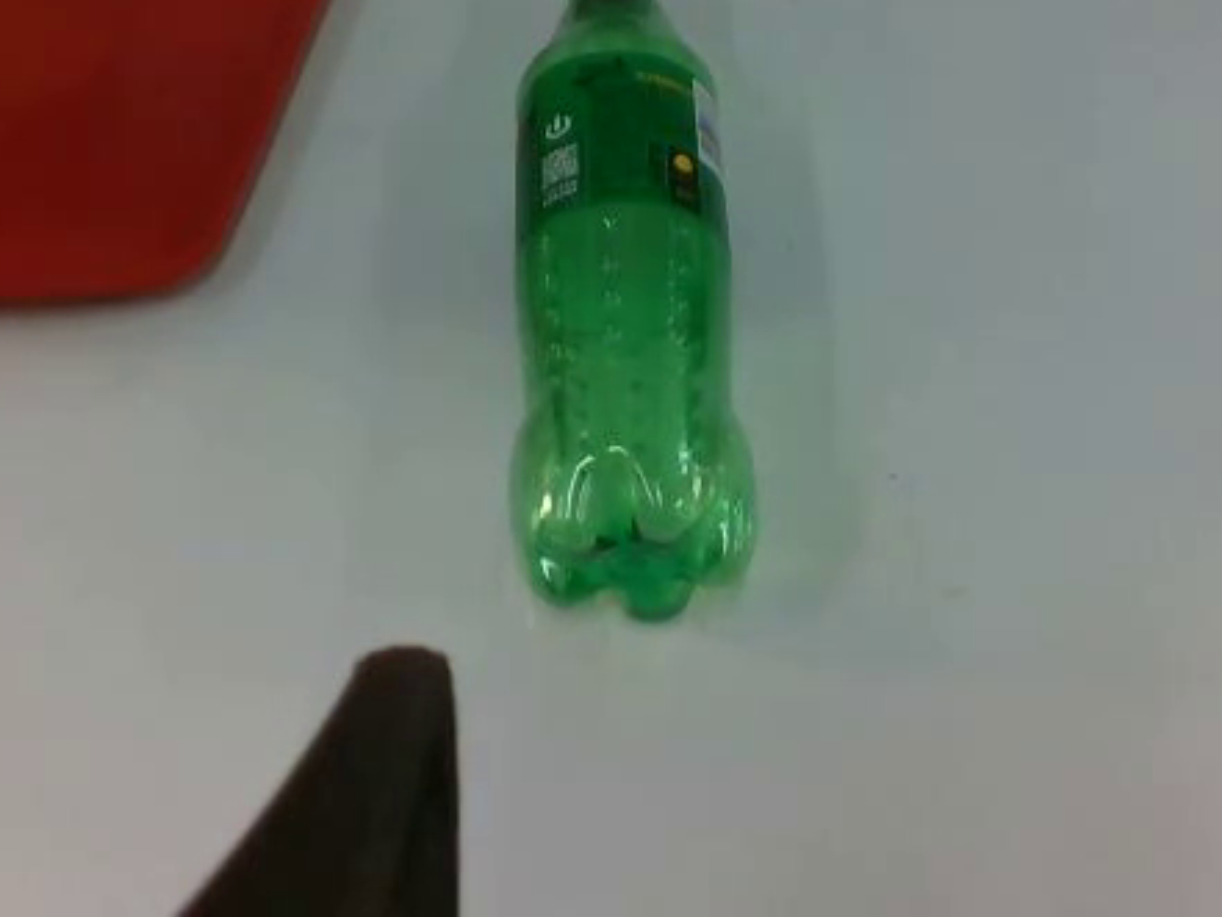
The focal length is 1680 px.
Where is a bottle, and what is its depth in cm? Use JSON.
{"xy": [633, 472], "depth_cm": 41.8}
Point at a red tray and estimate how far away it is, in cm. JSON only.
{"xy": [18, 101], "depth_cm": 57.5}
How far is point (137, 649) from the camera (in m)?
0.440
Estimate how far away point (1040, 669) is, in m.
0.420
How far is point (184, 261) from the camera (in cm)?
51.5
